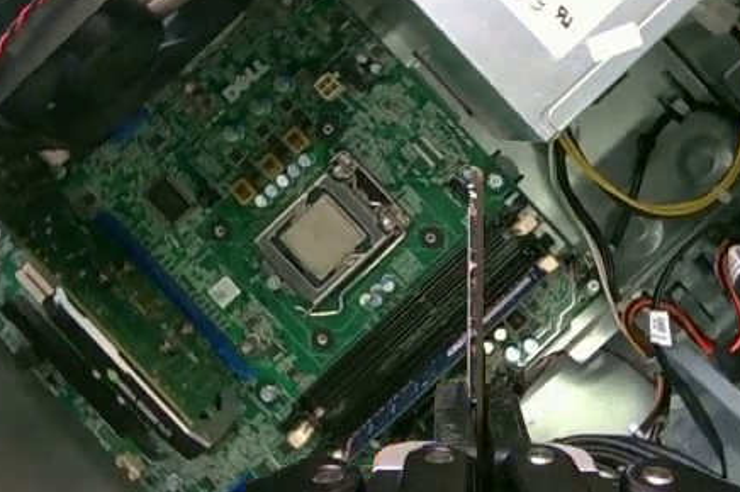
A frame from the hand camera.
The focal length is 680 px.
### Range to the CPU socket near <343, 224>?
33.3 centimetres

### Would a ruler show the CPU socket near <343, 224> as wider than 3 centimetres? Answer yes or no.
Yes

